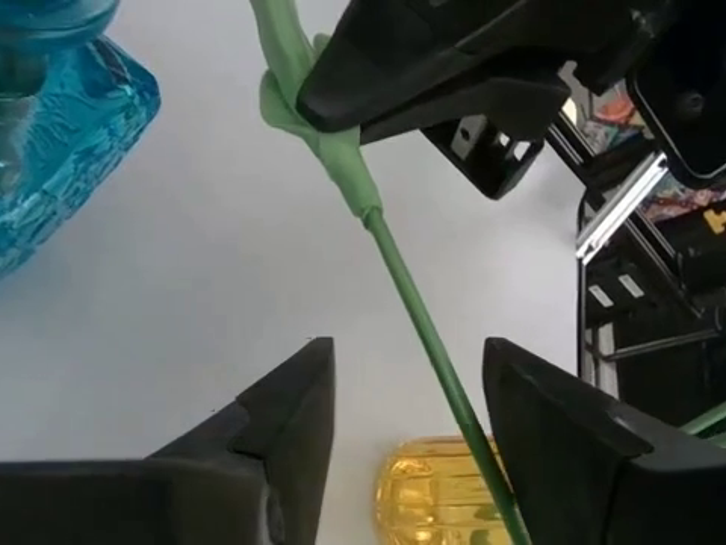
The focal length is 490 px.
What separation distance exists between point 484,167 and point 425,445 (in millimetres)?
141

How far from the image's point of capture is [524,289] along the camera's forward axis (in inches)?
16.20

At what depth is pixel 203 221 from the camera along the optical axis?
0.23 metres

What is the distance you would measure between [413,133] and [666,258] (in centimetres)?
47.7

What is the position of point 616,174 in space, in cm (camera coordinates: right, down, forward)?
(28.7, -11.0, 55.2)

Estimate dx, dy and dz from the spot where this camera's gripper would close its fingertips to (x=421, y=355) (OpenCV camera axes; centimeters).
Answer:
(2.5, 3.1, 19.2)

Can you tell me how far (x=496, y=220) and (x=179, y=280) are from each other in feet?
0.94

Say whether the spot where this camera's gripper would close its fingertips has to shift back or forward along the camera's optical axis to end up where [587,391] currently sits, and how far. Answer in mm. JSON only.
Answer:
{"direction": "back", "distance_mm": 32}

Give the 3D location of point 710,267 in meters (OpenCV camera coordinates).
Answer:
(0.463, -0.007, 0.645)

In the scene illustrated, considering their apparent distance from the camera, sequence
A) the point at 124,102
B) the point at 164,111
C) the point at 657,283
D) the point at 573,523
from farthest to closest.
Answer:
1. the point at 657,283
2. the point at 164,111
3. the point at 124,102
4. the point at 573,523

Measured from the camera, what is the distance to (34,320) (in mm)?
176

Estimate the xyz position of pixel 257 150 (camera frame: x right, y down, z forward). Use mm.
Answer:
(-59, -68, 274)

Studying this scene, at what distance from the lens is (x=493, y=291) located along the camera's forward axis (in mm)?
381

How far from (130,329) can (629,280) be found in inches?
25.24

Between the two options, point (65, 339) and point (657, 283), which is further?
point (657, 283)

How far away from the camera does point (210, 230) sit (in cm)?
23.6

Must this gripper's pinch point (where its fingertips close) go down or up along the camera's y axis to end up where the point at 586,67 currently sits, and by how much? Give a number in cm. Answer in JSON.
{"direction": "up", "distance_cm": 7.2}

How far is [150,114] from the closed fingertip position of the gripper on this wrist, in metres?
0.10

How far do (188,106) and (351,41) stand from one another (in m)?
0.17

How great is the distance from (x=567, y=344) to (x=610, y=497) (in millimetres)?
400

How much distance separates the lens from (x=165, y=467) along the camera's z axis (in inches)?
1.40

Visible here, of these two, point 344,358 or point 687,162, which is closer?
point 687,162

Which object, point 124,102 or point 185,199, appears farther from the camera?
point 185,199

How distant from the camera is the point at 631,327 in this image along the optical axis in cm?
247.0

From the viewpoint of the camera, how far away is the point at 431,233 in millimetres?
352

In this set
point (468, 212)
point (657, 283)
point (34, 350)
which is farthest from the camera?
point (657, 283)

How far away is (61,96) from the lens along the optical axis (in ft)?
0.35
